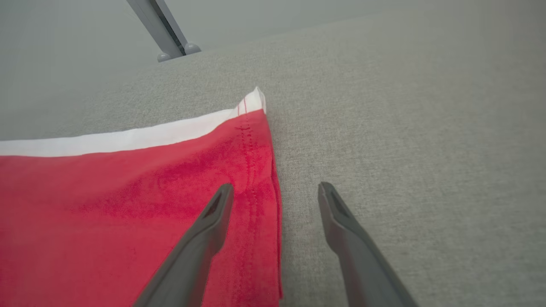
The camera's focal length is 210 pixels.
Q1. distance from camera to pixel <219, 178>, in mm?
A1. 129 millimetres

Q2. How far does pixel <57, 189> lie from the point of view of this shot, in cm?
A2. 14.6 centimetres

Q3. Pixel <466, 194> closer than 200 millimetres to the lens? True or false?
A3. true

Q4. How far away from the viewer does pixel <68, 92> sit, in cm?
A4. 27.5 centimetres

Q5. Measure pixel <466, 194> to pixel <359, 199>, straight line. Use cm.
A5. 5.4 centimetres

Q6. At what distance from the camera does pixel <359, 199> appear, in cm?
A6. 11.4 centimetres

